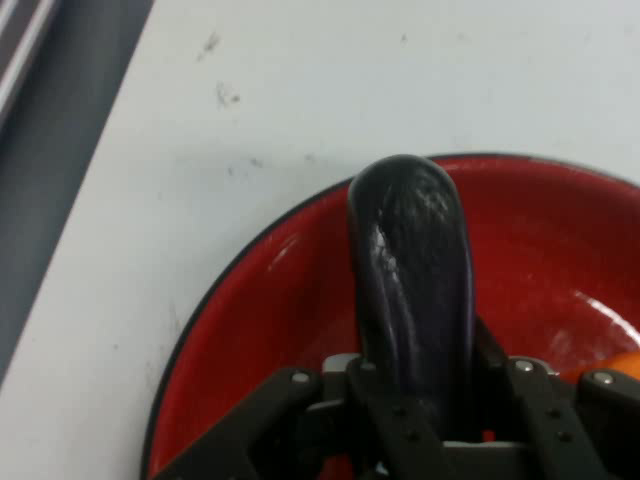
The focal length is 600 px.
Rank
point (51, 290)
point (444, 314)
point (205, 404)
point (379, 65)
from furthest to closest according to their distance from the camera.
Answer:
point (379, 65) > point (51, 290) > point (205, 404) > point (444, 314)

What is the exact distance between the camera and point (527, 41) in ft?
1.034

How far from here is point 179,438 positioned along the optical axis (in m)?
0.222

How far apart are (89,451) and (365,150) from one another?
0.179 metres

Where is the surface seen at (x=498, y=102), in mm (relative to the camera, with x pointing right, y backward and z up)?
(88, -300, 68)

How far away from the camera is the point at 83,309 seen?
27.1 cm

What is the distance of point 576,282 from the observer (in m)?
0.252

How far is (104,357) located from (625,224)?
0.221m

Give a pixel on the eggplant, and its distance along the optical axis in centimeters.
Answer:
[415,289], 16.0 centimeters

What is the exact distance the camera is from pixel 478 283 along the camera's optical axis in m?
0.256

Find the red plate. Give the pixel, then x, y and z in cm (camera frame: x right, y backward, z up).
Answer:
[250,330], at (-2.8, -24.0, -3.6)

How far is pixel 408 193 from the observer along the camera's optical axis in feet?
0.551

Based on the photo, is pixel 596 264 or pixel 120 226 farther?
pixel 120 226

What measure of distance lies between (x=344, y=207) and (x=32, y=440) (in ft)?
0.520

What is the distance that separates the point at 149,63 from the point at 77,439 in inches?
7.69

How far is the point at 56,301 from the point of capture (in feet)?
0.899

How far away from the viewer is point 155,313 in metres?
0.268

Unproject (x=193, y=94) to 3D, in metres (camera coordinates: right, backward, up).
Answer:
(-0.067, -0.319, 0.076)

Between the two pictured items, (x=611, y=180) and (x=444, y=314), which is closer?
(x=444, y=314)
